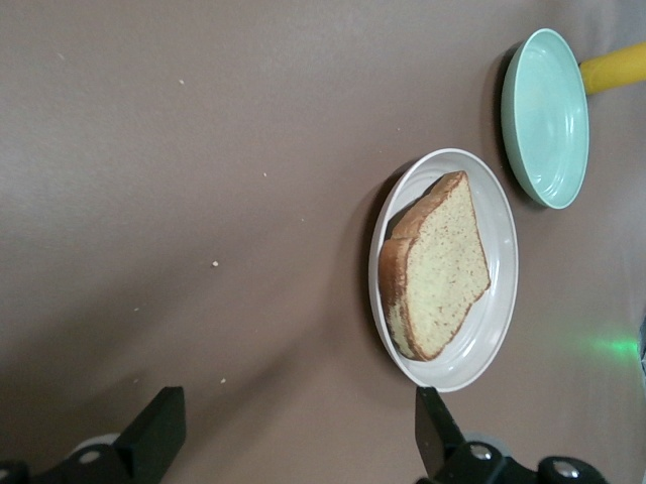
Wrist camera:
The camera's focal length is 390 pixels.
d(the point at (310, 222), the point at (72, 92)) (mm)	144
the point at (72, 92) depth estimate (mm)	175
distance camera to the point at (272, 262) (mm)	240
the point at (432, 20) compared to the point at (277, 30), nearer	point at (277, 30)
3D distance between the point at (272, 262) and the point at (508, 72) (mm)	327
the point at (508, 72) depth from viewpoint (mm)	395
